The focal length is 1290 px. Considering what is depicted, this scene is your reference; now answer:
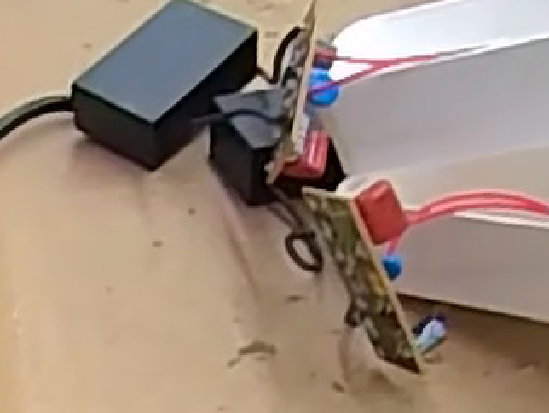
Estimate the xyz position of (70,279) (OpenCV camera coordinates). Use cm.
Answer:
(-4.9, 1.7, 30.7)

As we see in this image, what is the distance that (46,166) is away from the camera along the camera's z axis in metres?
0.351

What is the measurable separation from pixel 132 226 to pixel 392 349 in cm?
8.5

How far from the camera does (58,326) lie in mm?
291

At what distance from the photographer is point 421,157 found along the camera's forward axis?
0.294 meters

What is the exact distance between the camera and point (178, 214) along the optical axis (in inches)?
13.10

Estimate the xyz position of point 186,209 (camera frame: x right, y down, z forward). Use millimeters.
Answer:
(-23, 1, 334)

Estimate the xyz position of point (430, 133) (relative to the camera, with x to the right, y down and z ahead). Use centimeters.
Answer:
(3.4, -1.6, 29.0)

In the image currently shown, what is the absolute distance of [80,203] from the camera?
0.337 metres

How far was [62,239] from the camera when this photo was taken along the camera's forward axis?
0.322 metres

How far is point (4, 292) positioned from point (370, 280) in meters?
0.092

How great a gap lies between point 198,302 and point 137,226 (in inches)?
1.40

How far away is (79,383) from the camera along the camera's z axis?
0.275 metres

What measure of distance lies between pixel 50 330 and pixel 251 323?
0.151 feet

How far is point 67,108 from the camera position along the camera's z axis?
0.361m

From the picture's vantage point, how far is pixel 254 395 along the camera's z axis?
0.915 ft

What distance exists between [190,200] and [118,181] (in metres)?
0.022

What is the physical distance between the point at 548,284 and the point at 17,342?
0.115 metres
